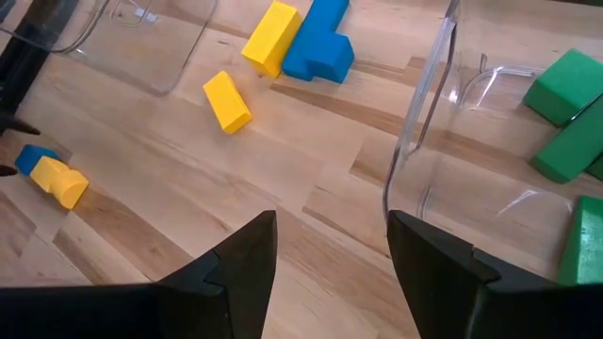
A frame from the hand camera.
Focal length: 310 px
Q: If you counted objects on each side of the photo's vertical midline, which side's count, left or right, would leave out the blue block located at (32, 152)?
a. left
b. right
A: b
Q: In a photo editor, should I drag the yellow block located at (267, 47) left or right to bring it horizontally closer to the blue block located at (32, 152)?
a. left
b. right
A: a
